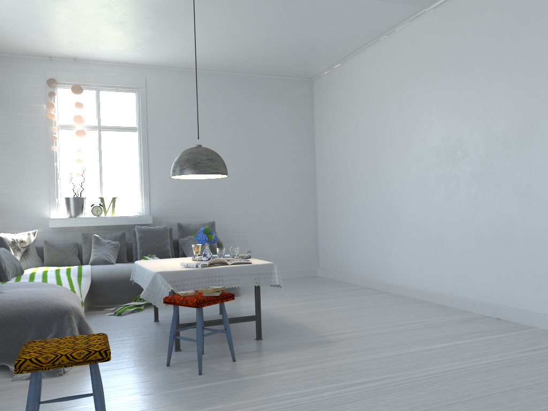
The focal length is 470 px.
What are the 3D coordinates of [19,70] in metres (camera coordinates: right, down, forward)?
(-3.80, -2.15, 7.09)

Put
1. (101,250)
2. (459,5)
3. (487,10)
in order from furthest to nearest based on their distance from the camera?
(101,250) > (459,5) > (487,10)

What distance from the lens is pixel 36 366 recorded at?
7.10 feet

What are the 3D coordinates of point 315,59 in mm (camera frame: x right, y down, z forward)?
(678, -2525, 7759)

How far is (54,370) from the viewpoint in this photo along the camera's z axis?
11.8 ft

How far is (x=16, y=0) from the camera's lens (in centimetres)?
533

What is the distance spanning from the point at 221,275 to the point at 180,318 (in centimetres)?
154

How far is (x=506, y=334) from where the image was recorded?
14.3ft

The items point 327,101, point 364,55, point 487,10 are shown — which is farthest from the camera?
point 327,101

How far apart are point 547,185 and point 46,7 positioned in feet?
18.9

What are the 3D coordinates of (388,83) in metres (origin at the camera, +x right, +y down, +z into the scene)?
(1.62, -1.84, 6.71)

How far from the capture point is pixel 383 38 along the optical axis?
679cm

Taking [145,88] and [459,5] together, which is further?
[145,88]

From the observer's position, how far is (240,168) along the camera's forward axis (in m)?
8.37

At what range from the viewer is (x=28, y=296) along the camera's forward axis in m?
4.13

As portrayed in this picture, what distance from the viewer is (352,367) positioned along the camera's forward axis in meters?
3.60

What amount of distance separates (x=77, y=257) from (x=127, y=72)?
3063 millimetres

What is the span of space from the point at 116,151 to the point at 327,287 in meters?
4.02

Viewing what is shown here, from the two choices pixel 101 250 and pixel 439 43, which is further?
pixel 101 250

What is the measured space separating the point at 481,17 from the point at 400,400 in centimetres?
420

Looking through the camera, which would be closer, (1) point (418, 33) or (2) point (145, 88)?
(1) point (418, 33)

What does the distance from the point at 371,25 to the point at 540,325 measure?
4252mm

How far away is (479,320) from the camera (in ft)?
16.2
